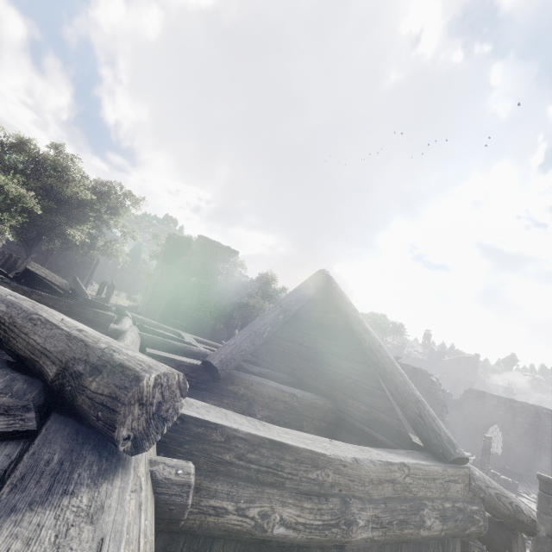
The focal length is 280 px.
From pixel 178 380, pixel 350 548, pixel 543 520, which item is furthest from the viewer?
pixel 543 520

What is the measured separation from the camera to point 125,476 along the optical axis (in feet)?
4.50

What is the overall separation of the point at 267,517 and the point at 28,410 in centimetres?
206

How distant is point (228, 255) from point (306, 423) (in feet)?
73.3

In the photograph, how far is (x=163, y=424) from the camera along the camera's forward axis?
1586 millimetres

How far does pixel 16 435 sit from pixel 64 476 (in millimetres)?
355

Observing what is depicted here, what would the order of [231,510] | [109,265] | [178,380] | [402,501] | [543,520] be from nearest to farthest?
[178,380] → [231,510] → [402,501] → [543,520] → [109,265]

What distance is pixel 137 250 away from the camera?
3071 inches

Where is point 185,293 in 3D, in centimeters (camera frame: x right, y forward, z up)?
(-806, 2444, -157)

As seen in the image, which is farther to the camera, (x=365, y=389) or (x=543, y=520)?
(x=543, y=520)

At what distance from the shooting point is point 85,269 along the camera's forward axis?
2081cm

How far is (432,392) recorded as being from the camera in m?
27.0

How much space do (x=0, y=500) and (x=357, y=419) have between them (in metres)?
5.46

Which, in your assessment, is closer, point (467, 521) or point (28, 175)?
point (467, 521)

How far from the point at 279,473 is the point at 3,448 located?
207 centimetres

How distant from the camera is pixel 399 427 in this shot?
464cm

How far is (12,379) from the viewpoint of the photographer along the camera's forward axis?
1.70 m

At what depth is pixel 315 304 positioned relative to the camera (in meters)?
8.34

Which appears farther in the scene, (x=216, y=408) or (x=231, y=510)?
(x=216, y=408)

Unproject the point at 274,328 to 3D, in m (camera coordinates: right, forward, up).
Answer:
(-0.03, 5.86, -1.11)

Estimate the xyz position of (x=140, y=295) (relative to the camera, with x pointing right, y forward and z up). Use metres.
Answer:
(-26.72, 54.28, -3.82)

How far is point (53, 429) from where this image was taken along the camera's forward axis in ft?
4.77

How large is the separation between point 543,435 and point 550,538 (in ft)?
88.6
